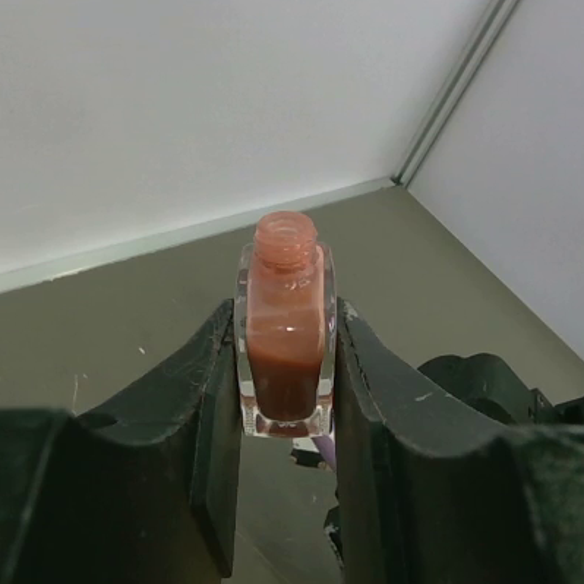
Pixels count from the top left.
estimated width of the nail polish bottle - 2.0 cm
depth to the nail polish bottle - 11.3 cm
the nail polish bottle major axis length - 4.9 cm
